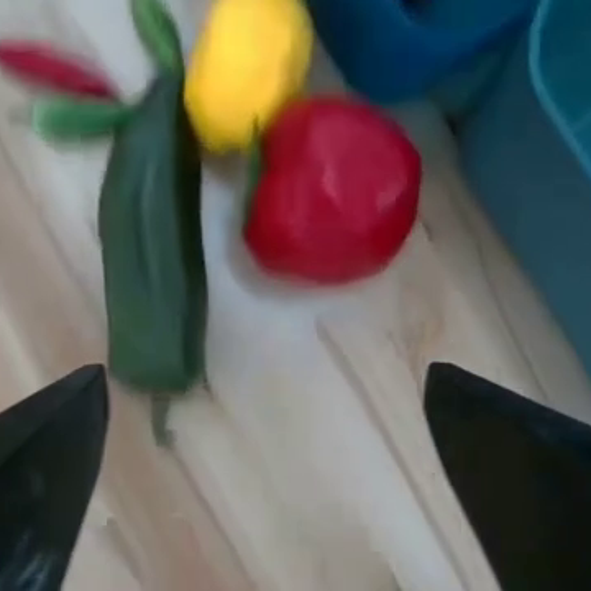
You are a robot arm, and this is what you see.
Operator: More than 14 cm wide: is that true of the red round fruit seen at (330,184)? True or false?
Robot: false
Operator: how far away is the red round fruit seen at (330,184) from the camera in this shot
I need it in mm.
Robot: 171 mm.
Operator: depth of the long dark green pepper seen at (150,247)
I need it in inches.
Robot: It's about 7.8 in away.
